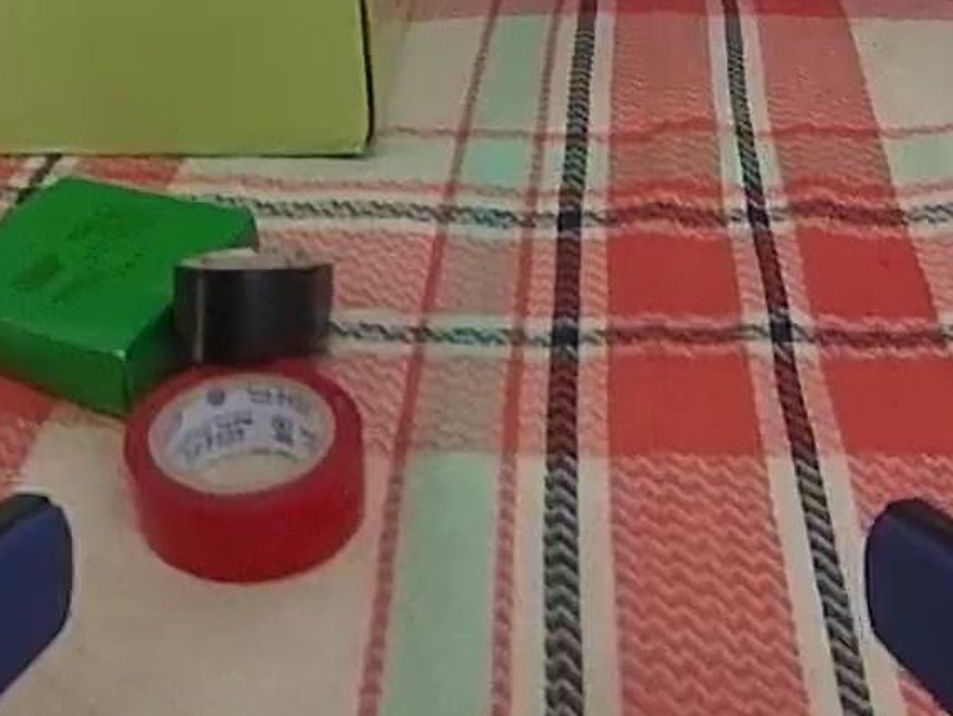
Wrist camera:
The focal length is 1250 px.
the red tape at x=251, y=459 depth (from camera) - 23cm.
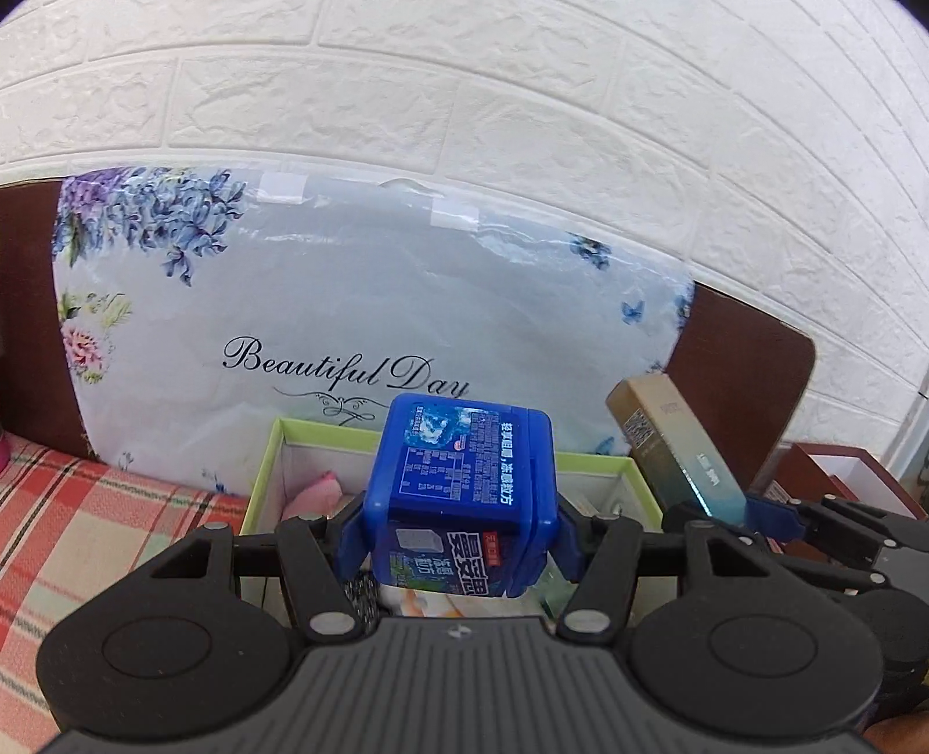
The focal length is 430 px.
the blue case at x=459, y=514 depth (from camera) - 11cm.
